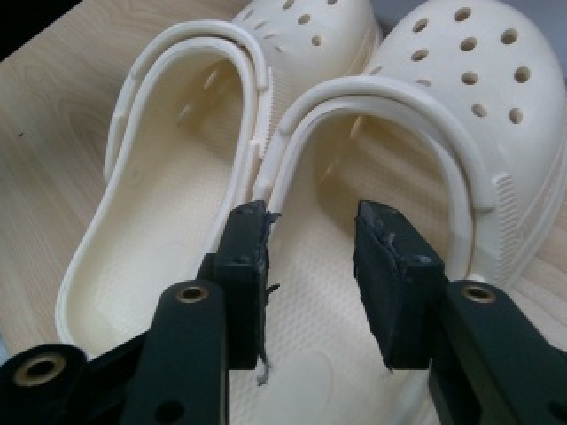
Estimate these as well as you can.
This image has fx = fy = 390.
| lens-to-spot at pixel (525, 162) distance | 139 mm |
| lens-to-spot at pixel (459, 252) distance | 121 mm |
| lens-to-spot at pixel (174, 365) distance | 54 mm |
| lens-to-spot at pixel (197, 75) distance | 217 mm |
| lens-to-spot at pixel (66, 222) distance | 276 mm |
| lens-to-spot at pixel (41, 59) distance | 404 mm |
